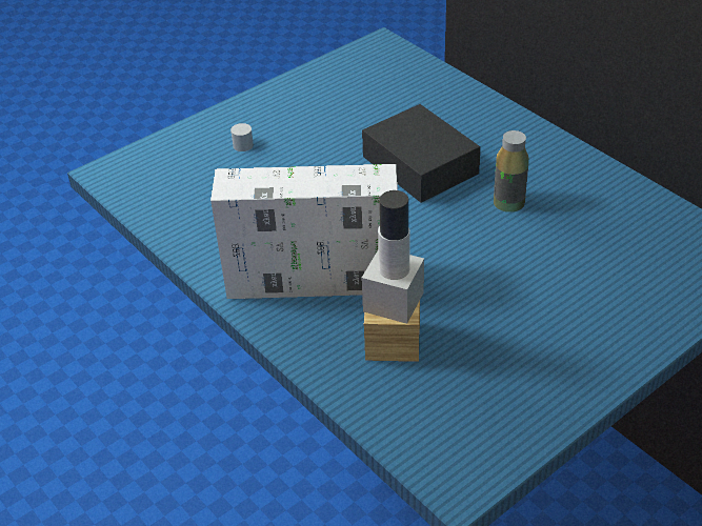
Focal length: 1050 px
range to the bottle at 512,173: 1.38 m
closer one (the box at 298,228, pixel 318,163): The box at 298,228
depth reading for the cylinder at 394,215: 1.10 m
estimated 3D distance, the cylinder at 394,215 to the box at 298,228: 0.18 m
